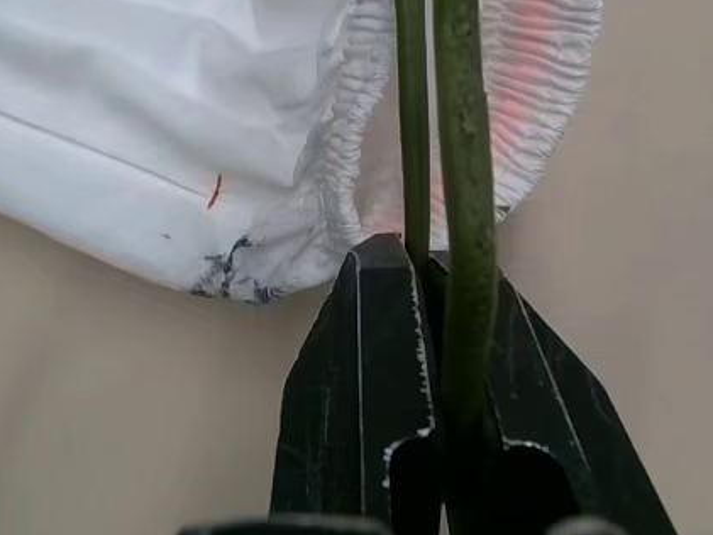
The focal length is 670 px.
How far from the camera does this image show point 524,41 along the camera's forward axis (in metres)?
0.118

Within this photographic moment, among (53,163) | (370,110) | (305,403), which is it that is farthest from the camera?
(53,163)

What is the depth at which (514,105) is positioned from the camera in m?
0.123

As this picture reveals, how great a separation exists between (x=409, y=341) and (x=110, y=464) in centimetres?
14.4

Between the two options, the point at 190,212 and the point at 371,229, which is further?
the point at 190,212

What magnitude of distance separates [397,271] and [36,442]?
0.146 meters

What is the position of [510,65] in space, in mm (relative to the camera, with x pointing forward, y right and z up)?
(120, 28, 37)

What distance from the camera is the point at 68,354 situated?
18.3 cm

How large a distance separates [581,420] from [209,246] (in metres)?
0.131

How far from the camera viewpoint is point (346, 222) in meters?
0.117

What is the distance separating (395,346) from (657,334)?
16.7 centimetres

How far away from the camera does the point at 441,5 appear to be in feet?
0.196

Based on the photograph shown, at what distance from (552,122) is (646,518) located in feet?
0.274

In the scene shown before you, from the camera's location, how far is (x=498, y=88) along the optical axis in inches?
4.79

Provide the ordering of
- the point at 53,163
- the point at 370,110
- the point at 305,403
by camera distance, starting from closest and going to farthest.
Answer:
the point at 305,403 < the point at 370,110 < the point at 53,163

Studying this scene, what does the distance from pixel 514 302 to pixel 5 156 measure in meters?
0.152

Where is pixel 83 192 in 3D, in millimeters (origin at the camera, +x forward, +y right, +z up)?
(177, -72, 20)

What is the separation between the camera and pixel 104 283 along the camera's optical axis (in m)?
0.186

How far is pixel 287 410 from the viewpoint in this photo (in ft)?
0.212

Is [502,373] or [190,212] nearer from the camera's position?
[502,373]

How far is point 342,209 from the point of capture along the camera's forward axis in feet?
0.384

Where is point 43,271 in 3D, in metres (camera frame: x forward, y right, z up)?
(0.184, -0.086, -0.001)

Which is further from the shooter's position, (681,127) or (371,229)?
(681,127)
